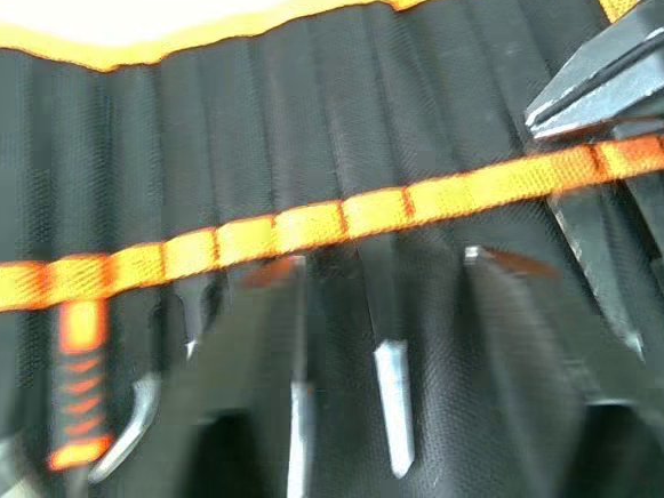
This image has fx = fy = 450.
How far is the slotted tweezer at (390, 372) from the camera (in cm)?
9.5
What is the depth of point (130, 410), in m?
0.103
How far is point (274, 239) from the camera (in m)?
0.107
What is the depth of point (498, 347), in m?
0.085
